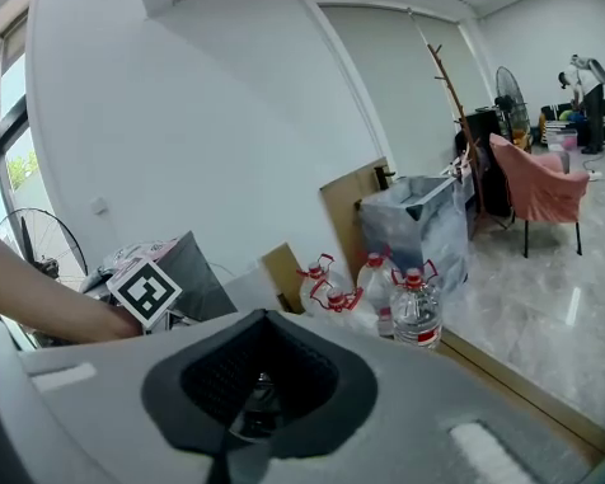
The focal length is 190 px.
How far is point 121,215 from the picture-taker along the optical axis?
2.676 ft

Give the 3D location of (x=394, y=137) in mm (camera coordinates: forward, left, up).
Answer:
(1588, -885, 929)

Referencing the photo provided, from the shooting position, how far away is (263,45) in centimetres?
85.3

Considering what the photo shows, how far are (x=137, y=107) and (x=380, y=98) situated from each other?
1906mm

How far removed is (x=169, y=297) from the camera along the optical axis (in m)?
0.20

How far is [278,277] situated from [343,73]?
1.51m

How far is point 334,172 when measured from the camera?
1243 mm

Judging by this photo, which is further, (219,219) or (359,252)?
(359,252)

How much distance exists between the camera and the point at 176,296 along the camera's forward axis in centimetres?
20.9

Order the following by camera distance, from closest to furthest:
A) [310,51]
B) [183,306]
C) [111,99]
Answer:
[183,306], [111,99], [310,51]

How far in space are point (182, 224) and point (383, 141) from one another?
59.17 inches

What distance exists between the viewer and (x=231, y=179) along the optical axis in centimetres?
101.4

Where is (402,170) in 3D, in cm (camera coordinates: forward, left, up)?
(170.6, -97.0, 64.8)

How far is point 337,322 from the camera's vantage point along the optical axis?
705mm

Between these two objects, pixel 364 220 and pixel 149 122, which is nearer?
pixel 149 122

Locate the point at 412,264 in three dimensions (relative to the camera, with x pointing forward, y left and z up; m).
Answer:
(1.057, -0.623, -0.137)

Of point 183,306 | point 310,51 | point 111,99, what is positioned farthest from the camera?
point 310,51

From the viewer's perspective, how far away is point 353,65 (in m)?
1.09

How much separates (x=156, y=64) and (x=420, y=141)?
7.744 ft

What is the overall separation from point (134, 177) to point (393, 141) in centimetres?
205.1

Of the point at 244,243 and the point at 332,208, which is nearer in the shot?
the point at 244,243

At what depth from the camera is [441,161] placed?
1953mm

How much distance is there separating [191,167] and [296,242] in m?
0.80
